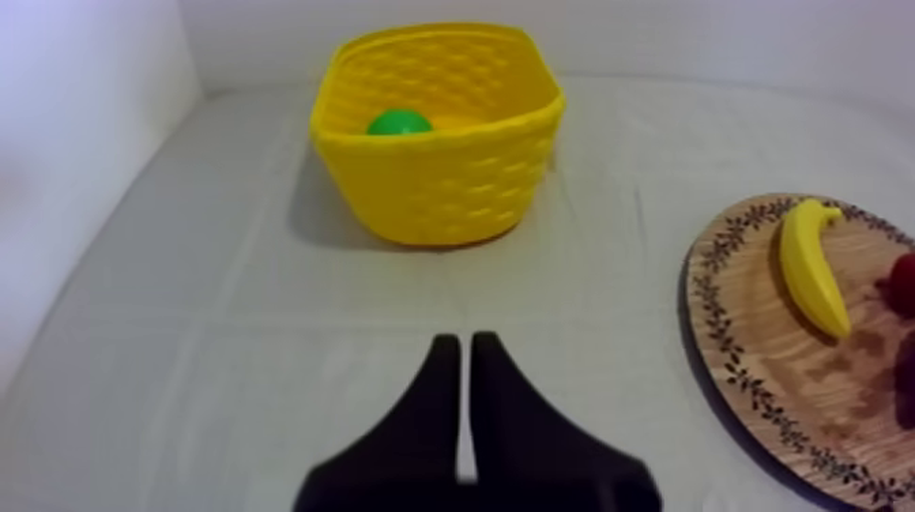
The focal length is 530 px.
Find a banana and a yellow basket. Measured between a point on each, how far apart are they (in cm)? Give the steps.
Banana: at (805, 268), depth ≈ 34.2 cm
Yellow basket: at (436, 185), depth ≈ 37.8 cm
Difference across the image ≈ 29.1 cm
Depth difference = 37.8 − 34.2 = 3.6 cm
Distance = √(difference across the image² + depth difference²) = √(29.1² + 3.6²) = 29.3 cm
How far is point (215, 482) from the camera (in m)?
0.29
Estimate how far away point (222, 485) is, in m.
0.29
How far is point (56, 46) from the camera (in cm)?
39.1
